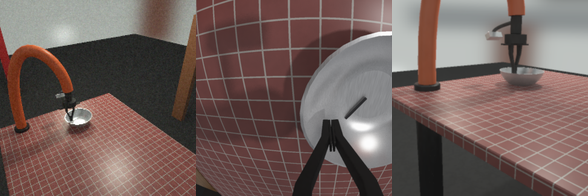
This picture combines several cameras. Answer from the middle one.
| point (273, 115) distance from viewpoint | 8.6 inches |
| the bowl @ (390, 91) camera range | 6.4 inches |
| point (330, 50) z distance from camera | 6.3 inches |
